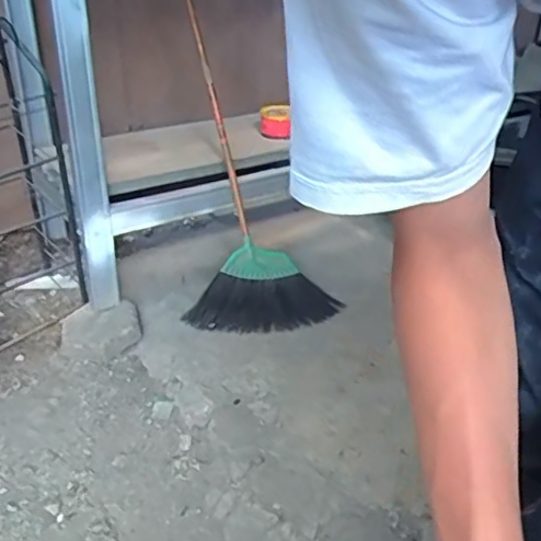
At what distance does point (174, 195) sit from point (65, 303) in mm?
433

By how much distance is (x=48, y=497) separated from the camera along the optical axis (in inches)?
51.49

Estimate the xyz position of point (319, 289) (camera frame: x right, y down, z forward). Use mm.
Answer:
(135, 53, 1789)

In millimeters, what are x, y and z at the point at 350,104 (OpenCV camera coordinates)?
(40, -83, 320)

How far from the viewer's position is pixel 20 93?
1532 millimetres

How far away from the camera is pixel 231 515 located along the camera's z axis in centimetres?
123.3

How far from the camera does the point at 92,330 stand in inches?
64.36

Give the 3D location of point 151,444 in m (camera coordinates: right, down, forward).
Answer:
(-0.259, 0.379, 1.417)

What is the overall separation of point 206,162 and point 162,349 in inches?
22.23

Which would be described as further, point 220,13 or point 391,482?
point 220,13

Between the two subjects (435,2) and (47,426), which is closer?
(435,2)

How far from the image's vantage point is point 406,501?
1.24 meters

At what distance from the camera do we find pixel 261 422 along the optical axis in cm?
141.7

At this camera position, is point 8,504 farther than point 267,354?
No

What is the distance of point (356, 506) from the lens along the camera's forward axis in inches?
48.01

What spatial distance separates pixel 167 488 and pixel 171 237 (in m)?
0.94

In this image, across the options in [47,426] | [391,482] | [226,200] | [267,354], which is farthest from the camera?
[226,200]

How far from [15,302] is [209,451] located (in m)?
0.74

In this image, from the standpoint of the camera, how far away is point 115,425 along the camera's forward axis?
146.0cm

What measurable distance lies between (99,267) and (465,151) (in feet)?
4.55

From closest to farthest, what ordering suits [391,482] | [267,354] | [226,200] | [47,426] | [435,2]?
1. [435,2]
2. [391,482]
3. [47,426]
4. [267,354]
5. [226,200]

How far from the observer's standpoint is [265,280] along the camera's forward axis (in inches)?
69.18

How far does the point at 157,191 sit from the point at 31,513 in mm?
805
